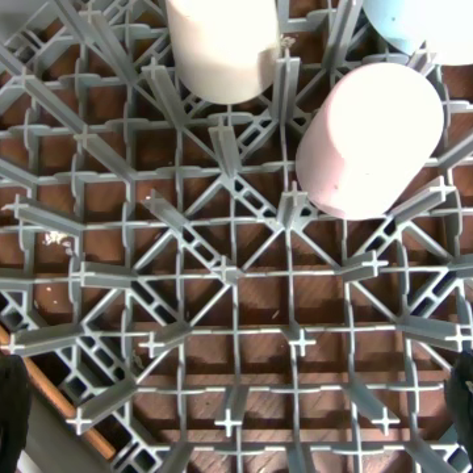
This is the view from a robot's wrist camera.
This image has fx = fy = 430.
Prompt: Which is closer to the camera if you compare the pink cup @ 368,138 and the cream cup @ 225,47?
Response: The pink cup

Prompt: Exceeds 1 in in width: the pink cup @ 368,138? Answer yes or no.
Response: Yes

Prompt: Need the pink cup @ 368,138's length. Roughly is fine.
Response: 4 in

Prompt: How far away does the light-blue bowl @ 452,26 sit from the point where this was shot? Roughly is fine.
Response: 10 in

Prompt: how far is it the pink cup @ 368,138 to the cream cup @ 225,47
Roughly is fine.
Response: 4 in

